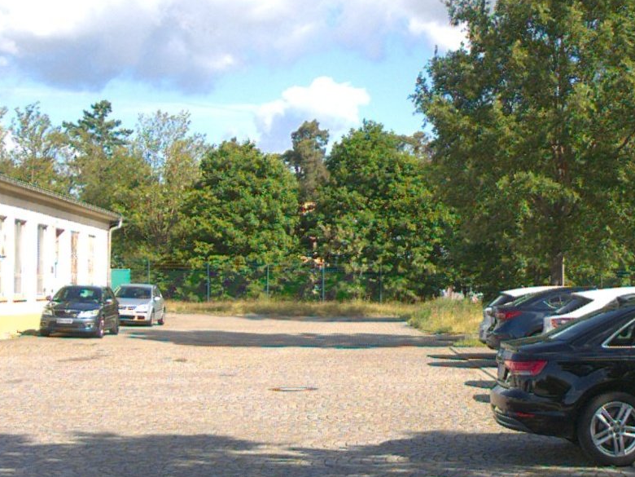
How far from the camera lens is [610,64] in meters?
31.5

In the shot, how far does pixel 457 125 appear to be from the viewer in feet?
102

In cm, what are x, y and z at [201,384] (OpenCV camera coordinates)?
(-200, 240, 2274)

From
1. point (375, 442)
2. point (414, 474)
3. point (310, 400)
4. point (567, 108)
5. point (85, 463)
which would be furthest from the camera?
point (567, 108)

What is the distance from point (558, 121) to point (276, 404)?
14.1m

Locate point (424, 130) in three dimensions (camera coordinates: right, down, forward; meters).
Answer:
(2.63, -2.51, 32.23)

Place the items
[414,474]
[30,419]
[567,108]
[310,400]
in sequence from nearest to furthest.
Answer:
1. [414,474]
2. [30,419]
3. [310,400]
4. [567,108]

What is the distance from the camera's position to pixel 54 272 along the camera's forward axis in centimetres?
4489

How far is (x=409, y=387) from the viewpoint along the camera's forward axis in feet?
70.1

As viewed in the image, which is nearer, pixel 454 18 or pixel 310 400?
pixel 310 400

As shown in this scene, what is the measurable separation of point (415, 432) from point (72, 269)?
34332 millimetres

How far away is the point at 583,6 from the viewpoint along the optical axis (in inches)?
1192

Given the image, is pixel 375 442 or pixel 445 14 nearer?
pixel 375 442

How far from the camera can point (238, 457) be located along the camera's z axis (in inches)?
526

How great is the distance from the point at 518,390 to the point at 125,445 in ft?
16.7

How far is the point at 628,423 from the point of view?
11.5 m

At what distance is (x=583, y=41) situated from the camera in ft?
97.9

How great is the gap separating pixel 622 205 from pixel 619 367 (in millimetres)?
22224

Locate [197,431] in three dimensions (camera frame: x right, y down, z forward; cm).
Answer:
(-144, 222, 1589)

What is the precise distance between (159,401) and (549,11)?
48.7 ft

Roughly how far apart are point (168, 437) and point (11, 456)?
77.3 inches

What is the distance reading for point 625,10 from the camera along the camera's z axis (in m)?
30.7

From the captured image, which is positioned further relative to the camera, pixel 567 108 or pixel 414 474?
pixel 567 108
